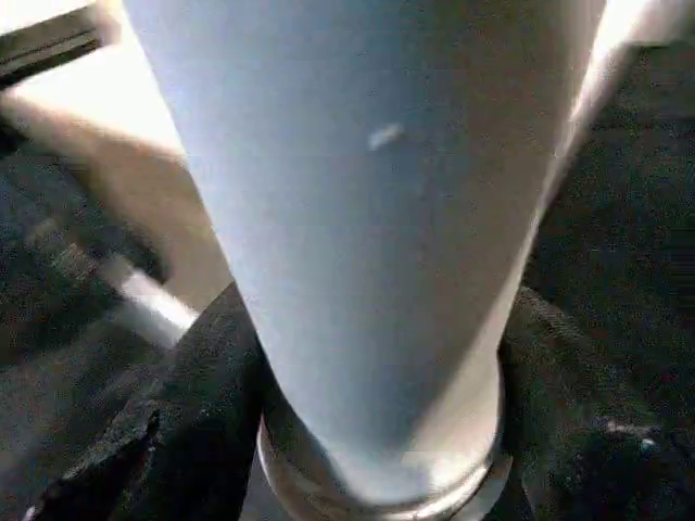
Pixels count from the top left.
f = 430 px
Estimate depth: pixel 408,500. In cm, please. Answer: Looks like 8.2 cm.
